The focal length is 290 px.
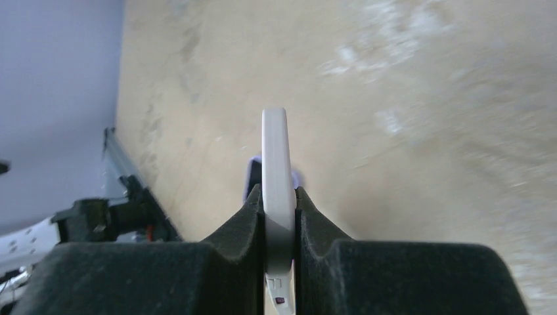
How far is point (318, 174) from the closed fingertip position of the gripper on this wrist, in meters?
0.139

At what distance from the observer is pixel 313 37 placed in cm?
26.9

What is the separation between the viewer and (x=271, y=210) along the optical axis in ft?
0.344

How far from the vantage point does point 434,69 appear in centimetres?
20.1

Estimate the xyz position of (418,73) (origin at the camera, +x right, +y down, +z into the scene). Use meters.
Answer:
(0.099, -0.066, 0.209)

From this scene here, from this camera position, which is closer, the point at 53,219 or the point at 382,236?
the point at 382,236

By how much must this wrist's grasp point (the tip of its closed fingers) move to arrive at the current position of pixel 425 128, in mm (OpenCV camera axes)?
(106, -40, 61)

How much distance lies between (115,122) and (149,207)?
0.982 feet

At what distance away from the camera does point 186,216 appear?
496 mm

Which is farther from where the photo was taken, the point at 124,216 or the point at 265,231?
the point at 124,216

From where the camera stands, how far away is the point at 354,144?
9.95 inches

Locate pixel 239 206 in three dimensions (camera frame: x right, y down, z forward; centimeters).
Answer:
(-6.0, 5.9, 38.3)

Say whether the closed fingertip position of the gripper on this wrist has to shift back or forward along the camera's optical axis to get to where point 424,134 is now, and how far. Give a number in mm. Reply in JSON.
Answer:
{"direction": "forward", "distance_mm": 61}

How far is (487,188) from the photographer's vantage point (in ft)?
0.616

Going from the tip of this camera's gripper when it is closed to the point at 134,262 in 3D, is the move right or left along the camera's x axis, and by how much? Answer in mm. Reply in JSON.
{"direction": "left", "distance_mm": 16}

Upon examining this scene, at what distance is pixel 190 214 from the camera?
484 mm

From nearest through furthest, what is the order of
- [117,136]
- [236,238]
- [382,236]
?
1. [236,238]
2. [382,236]
3. [117,136]

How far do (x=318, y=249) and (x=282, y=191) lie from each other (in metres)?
0.044

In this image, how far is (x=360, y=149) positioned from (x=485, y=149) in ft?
0.297

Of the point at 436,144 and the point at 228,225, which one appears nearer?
the point at 228,225

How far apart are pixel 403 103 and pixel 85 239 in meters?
0.529

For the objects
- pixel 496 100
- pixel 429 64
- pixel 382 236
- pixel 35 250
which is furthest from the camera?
pixel 35 250

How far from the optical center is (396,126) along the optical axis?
225 mm

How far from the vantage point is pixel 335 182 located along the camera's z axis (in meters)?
0.271

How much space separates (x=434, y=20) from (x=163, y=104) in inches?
17.39

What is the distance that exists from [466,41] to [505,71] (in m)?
0.032

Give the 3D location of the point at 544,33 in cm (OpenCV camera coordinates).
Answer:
(14.8, -7.4, 16.1)
